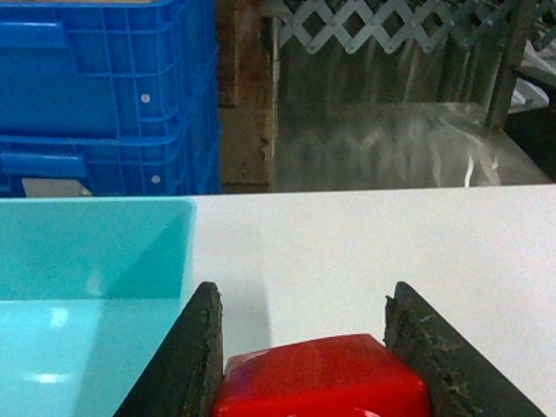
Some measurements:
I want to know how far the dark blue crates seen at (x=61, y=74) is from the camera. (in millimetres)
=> Roughly 600 millimetres.
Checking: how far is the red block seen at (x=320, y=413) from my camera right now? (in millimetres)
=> Around 76 millimetres.
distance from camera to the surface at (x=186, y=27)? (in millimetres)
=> It's 689 millimetres away.
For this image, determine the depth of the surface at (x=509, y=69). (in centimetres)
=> Around 135.8 centimetres.
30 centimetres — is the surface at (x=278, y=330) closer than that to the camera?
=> Nope.
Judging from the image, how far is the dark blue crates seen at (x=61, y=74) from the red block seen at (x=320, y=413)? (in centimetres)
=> 60.8 centimetres or so.
